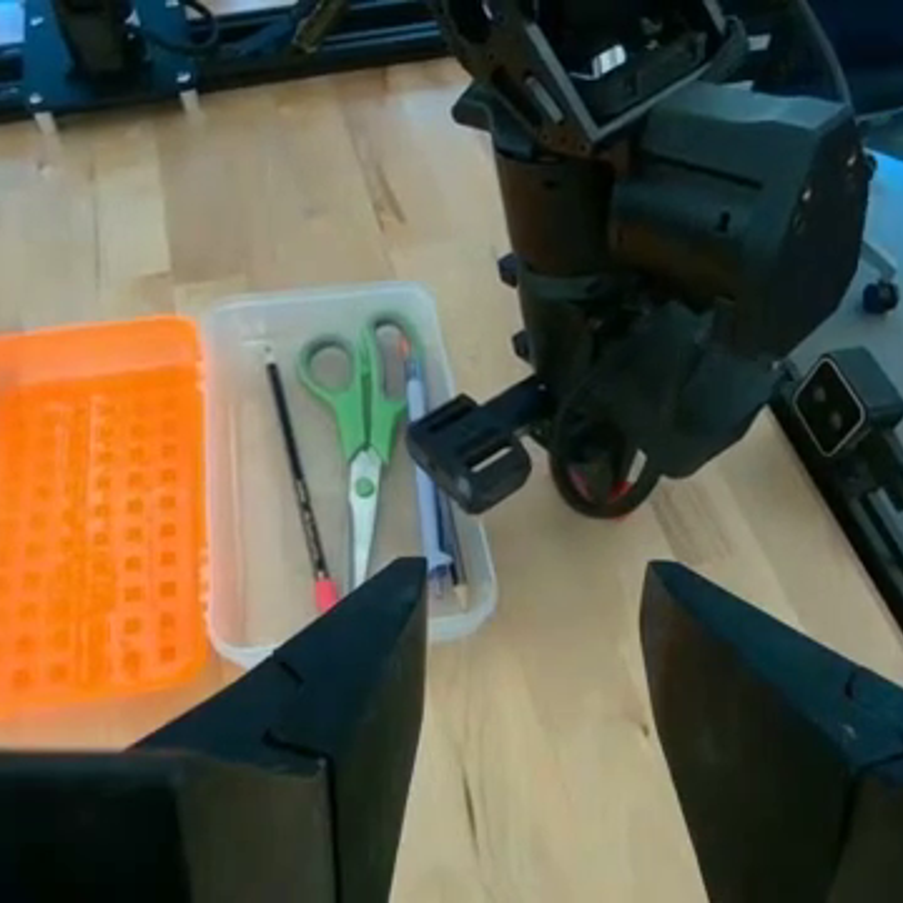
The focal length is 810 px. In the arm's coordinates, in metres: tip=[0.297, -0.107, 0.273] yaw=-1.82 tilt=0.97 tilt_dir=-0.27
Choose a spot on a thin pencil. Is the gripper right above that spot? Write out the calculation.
Thin pencil: pixel (297, 477)
Where the gripper would land: (472, 897)
Gap right in the image ≈ -0.094 m
Gap up in the image ≈ 0.198 m
Image right, in the arm's axes = (cos(yaw), sin(yaw)) = (cos(-1.82), sin(-1.82)) = (-0.247, -0.969)
Image up, in the arm's axes = (-sin(yaw), cos(yaw)) = (0.969, -0.247)
Move = gap right × image right + gap up × image up = -0.094 × (-0.247, -0.969) + 0.198 × (0.969, -0.247) = (0.215, 0.042) m
Goal = tip + move = (0.297, -0.107) + (0.215, 0.042) = (0.512, -0.065) m
Length of the move = √(0.215² + 0.042²) = 0.219 m
Lined up (within 0.02 m)? 0.219 ≥ 0.02, so no
